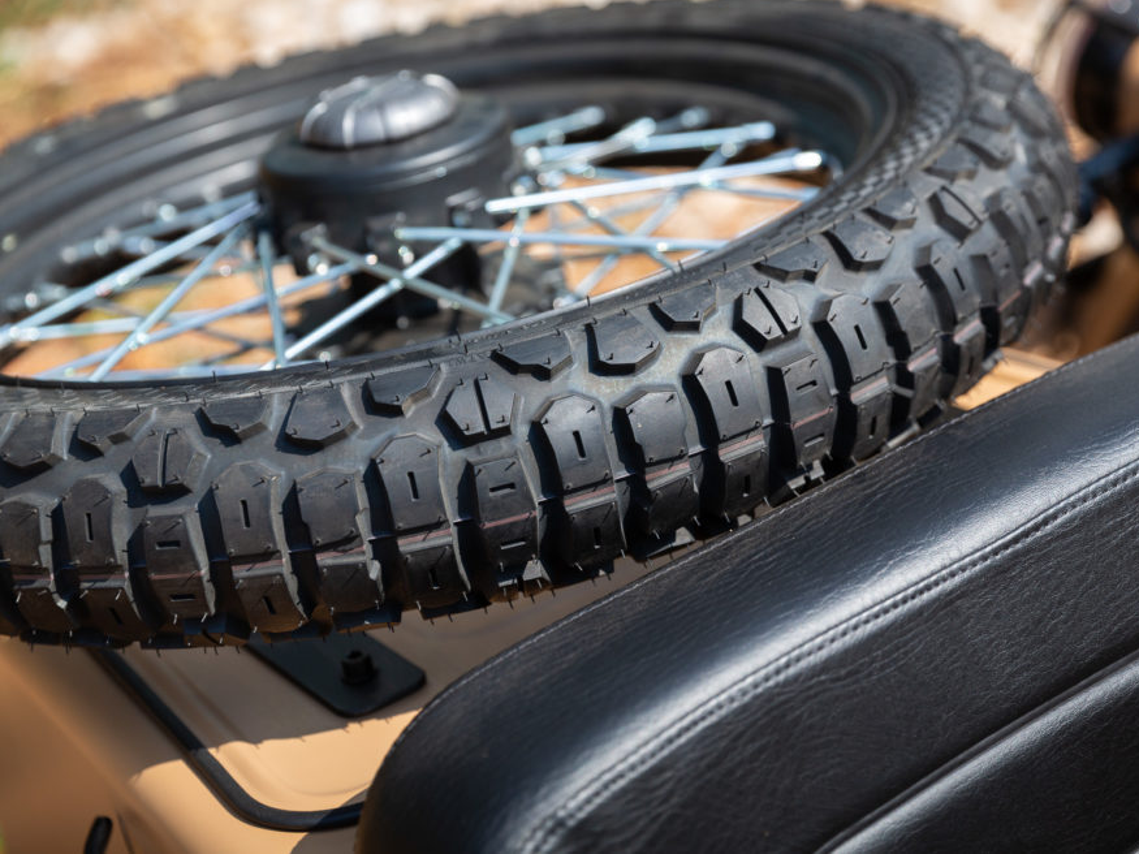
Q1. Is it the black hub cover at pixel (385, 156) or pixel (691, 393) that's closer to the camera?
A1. Pixel (691, 393) sits closer.

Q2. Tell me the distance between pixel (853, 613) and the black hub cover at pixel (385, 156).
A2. Best guess: 482 millimetres.

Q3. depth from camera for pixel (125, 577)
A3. It's about 868 millimetres away.

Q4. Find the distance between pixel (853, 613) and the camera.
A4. I'd say 788 millimetres.

